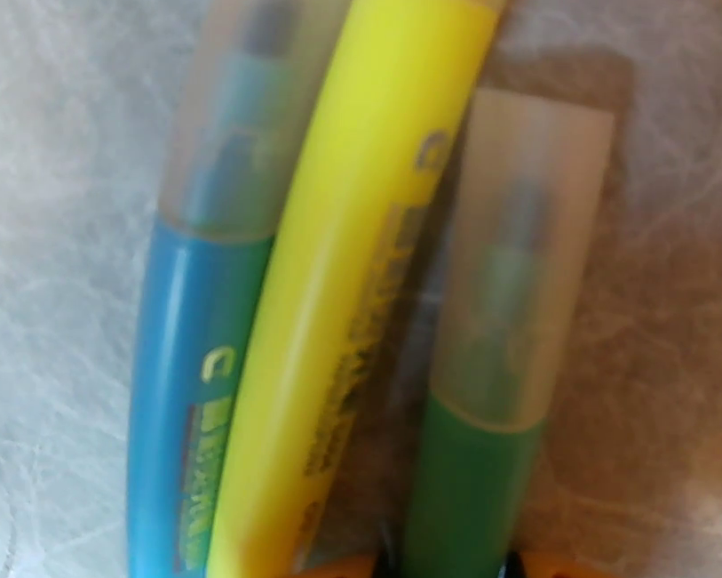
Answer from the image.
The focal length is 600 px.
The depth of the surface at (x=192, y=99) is 2.6 inches.
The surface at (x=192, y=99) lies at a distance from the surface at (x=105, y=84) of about 0.7 inches.
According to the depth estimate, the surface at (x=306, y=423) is 2.8 inches from the camera.
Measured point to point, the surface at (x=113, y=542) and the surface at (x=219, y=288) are 2.9 inches apart.
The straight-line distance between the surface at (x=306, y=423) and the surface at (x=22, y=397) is 2.5 inches.
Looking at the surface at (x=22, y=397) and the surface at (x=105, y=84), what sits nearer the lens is the surface at (x=105, y=84).
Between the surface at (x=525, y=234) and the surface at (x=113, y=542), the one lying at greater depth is the surface at (x=113, y=542).
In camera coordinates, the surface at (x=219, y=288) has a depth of 2.6 inches.
